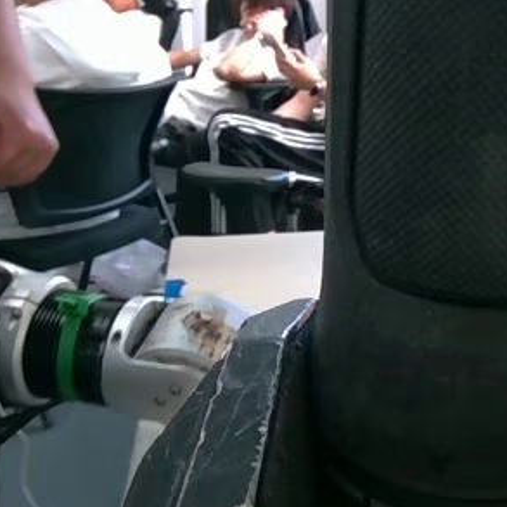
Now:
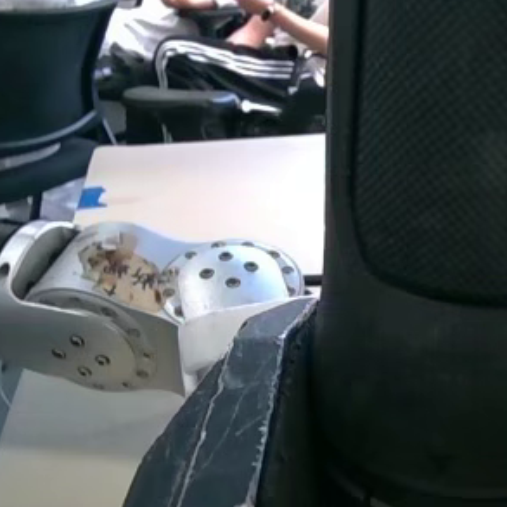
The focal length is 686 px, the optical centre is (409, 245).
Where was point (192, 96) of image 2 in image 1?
[247, 173]
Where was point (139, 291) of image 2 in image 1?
hidden
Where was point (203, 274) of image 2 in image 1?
hidden
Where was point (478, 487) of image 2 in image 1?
on the gripper
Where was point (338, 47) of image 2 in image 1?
on the gripper
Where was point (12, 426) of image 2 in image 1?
out of view
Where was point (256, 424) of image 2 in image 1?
on the gripper
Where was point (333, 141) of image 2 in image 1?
on the gripper
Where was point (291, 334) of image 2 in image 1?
on the gripper
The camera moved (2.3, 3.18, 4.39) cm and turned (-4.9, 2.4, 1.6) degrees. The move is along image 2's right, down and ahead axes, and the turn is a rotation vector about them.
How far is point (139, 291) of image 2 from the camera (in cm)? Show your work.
Match in image 1: hidden, so can't triangulate
Depth ≈ 25.0 cm
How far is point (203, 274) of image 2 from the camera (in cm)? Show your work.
Match in image 1: hidden, so can't triangulate
Depth ≈ 25.3 cm
